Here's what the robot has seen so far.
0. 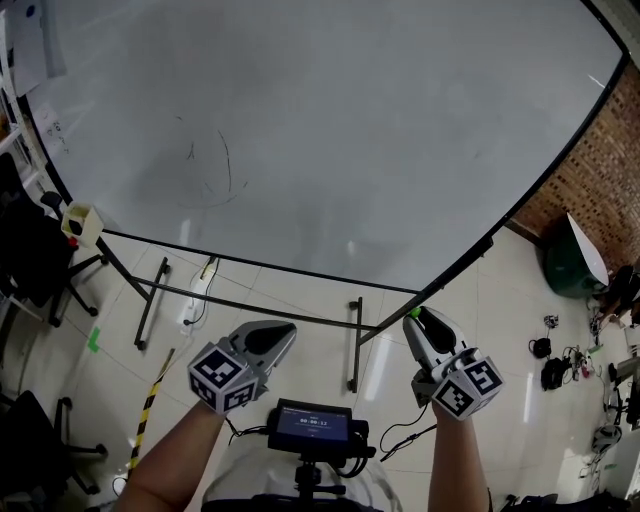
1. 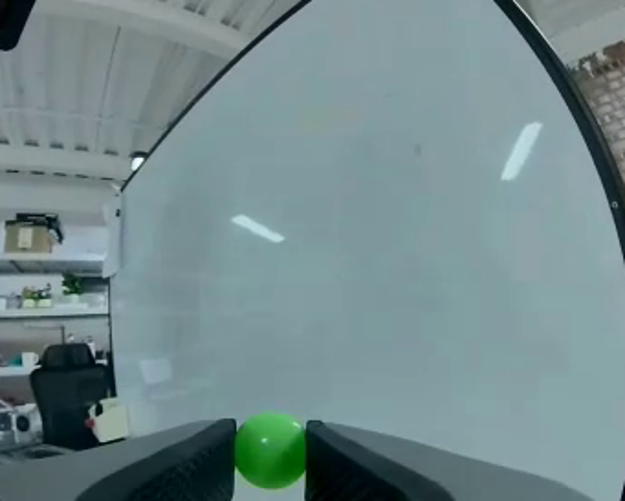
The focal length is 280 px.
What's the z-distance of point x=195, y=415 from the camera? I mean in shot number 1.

Around 443 millimeters.

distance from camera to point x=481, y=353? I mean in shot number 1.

Around 222 millimeters.

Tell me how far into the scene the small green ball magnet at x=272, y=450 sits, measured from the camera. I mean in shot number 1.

Around 89 millimeters.

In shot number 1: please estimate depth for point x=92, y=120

Around 1729 millimeters.

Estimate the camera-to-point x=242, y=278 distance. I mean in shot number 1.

Around 406 millimeters.

